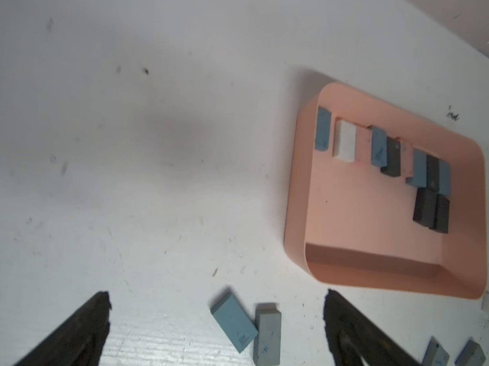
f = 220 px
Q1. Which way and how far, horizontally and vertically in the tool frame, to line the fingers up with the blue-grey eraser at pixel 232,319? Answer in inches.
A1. 0.6 inches to the right, 4.5 inches down

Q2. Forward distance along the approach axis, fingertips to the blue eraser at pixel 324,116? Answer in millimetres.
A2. 195 millimetres

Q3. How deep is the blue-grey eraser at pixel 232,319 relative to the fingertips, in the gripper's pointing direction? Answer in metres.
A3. 0.064 metres

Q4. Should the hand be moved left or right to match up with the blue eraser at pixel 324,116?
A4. right

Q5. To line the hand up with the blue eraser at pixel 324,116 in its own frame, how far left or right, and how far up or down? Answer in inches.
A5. 5.0 inches to the right, 1.2 inches up

